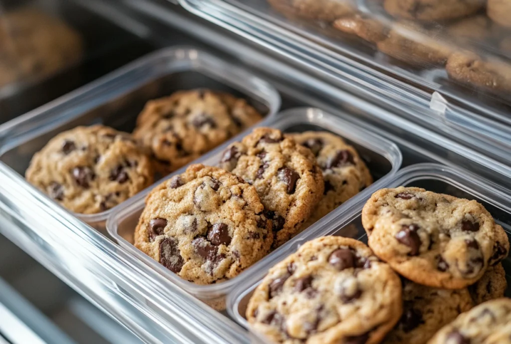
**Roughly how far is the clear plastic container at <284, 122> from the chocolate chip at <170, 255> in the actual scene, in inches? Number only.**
5.4

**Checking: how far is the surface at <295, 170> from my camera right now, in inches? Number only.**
18.2

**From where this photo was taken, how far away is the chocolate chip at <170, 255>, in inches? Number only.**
17.4

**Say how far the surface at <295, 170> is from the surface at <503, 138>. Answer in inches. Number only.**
4.3

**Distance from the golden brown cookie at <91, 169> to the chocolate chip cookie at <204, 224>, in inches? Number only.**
4.1

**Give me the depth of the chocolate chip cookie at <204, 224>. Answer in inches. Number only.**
17.6

